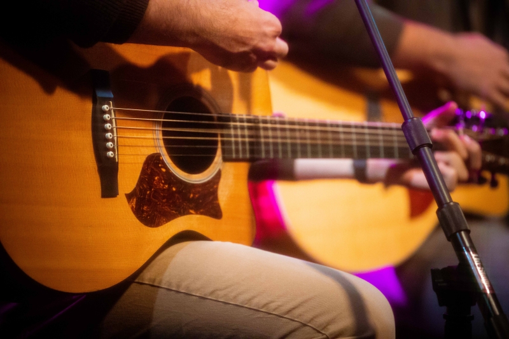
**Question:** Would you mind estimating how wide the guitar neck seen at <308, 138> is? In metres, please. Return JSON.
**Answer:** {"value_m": 0.05}

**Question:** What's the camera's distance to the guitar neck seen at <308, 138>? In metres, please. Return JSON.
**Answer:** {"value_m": 0.89}

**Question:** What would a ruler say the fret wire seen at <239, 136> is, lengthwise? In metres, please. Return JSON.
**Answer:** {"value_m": 0.06}

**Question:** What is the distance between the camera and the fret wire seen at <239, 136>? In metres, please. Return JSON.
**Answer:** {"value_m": 0.80}

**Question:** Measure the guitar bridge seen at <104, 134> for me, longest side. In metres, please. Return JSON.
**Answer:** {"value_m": 0.14}

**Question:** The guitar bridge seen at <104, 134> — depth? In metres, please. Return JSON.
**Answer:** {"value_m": 0.67}

